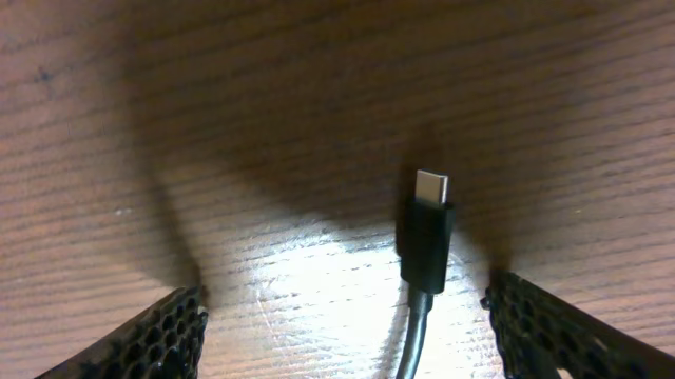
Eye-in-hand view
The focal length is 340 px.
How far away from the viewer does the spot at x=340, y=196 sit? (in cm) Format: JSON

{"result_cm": 8.4}

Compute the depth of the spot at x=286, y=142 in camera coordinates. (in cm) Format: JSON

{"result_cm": 7.9}

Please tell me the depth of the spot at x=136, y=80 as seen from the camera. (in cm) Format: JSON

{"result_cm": 7.5}

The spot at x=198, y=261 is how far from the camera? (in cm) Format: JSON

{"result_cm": 9.4}

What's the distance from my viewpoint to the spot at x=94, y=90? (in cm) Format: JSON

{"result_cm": 7.6}

